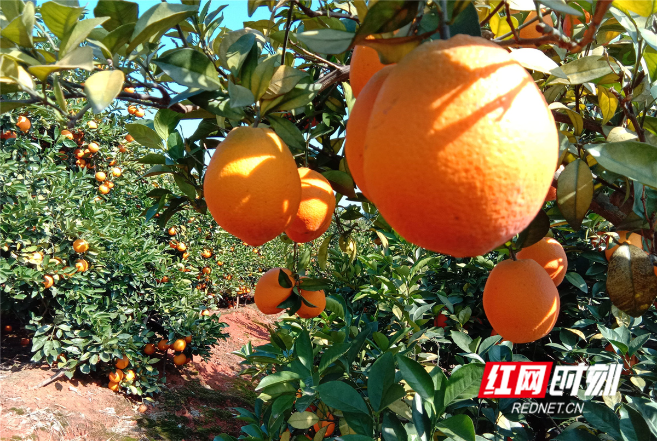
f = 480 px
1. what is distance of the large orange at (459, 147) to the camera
approx. 186 millimetres
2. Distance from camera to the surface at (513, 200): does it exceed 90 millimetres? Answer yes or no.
yes
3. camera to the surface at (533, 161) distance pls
approx. 193 millimetres
